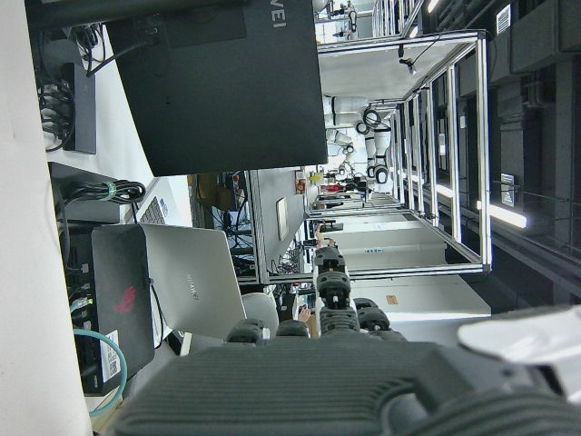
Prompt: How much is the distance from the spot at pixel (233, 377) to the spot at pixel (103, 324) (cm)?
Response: 65.3

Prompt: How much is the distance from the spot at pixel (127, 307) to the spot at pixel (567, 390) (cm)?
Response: 74.3

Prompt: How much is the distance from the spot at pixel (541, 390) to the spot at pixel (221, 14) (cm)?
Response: 64.7

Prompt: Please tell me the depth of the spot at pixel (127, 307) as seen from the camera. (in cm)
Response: 73.0

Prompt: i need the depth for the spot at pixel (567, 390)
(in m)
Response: 0.079

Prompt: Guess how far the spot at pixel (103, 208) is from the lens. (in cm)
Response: 74.1

